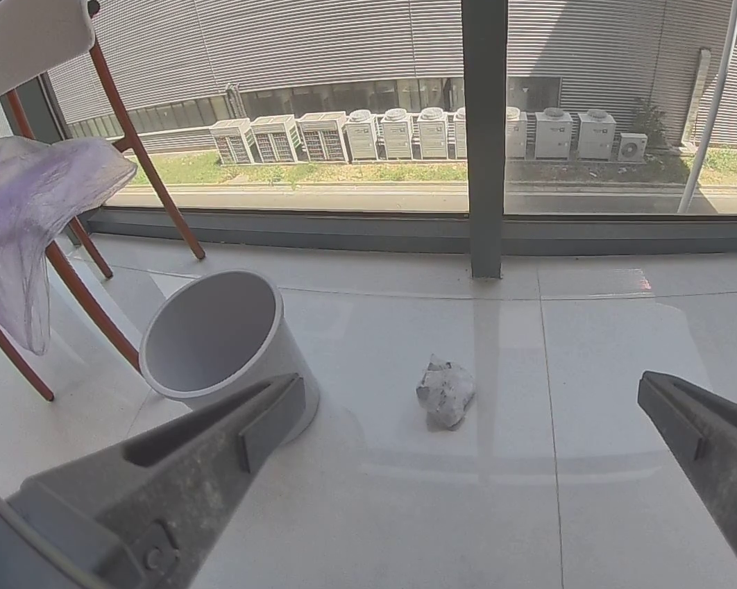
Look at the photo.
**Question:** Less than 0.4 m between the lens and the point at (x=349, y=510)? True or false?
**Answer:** False.

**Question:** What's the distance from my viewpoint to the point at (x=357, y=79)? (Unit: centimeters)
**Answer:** 68.4

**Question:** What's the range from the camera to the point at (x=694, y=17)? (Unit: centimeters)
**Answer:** 35.5

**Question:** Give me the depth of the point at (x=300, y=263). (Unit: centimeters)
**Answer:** 94.1

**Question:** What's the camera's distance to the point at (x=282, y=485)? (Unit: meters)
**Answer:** 0.594

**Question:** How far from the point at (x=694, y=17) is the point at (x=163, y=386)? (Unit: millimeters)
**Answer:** 1076

